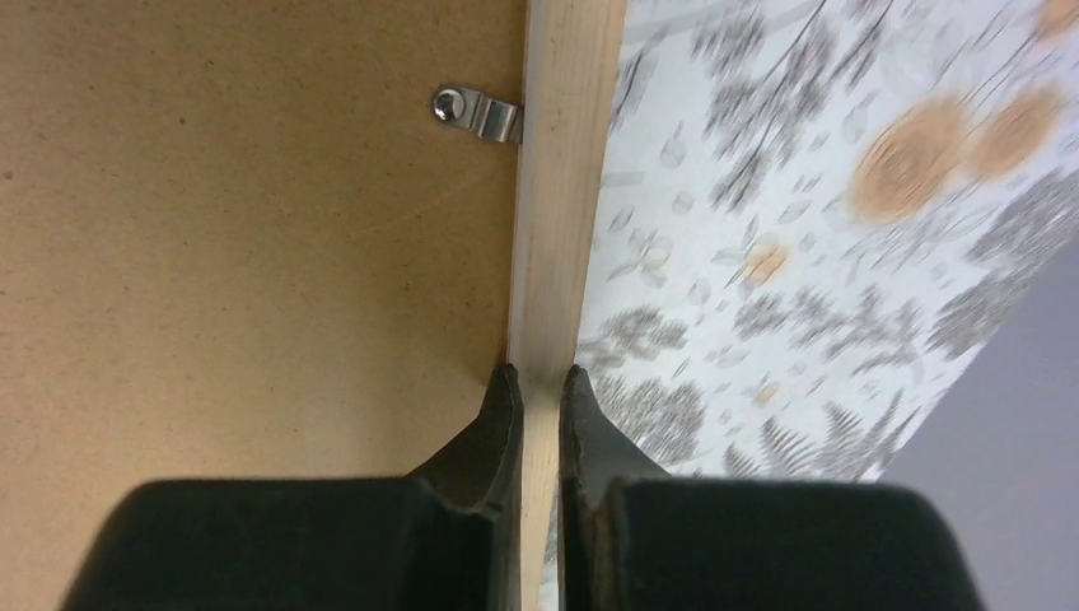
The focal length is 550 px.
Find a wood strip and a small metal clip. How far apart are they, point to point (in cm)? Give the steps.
Wood strip: pixel (574, 28), depth ≈ 10.9 cm
Small metal clip: pixel (462, 107), depth ≈ 11.0 cm
Offset in the image plane ≈ 2.7 cm
Depth offset = 11.0 - 10.9 = 0.1 cm
Total distance = √(offset in the image plane² + depth offset²) = √(2.7² + 0.1²) = 2.7 cm
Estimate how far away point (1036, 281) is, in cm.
23.1
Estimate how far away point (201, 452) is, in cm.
14.0
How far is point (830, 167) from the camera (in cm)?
15.7
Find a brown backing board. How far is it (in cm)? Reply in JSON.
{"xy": [256, 225], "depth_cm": 11.2}
